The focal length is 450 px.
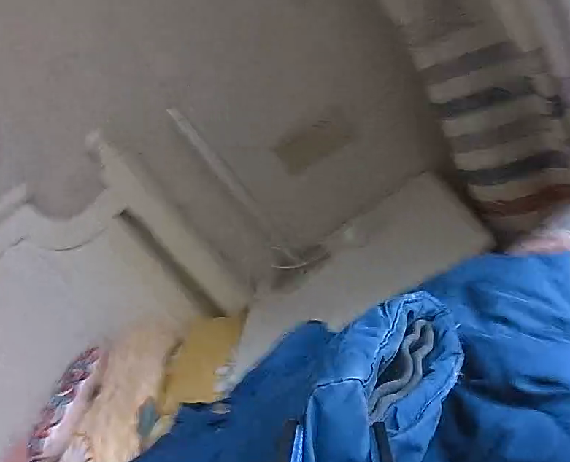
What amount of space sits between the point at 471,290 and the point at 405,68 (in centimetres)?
82.3

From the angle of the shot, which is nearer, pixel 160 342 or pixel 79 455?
pixel 79 455

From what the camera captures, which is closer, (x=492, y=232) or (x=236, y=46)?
(x=492, y=232)

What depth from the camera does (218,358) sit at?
36.20 inches

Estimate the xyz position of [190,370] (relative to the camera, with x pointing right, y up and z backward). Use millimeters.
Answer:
(-214, -302, -954)

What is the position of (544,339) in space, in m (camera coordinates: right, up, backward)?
(0.116, -0.044, -0.174)

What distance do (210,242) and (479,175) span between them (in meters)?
0.65

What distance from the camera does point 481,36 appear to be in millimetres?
582

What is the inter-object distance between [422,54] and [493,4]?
0.562 feet

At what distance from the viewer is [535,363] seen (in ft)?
0.53

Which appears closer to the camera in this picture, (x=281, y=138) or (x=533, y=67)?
(x=533, y=67)

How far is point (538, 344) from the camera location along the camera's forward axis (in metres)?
0.17

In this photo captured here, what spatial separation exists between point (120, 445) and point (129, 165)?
0.62 metres

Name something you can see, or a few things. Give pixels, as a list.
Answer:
- sleeve cuff (403,353)

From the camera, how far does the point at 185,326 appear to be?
45.55 inches

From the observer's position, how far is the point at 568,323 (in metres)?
0.18

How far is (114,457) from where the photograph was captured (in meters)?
0.79

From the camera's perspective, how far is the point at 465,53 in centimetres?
61.9
